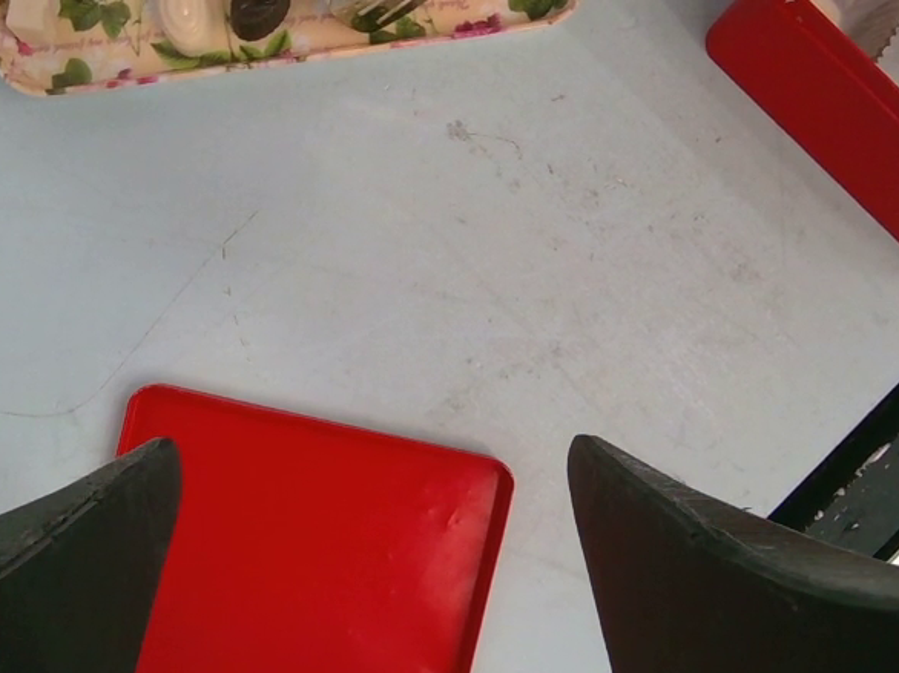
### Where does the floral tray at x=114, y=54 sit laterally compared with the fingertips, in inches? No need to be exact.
left 5 inches

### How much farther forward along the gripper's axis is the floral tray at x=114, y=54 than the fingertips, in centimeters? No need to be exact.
25 centimeters

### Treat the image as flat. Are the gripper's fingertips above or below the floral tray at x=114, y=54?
below

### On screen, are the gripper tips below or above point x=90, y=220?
below

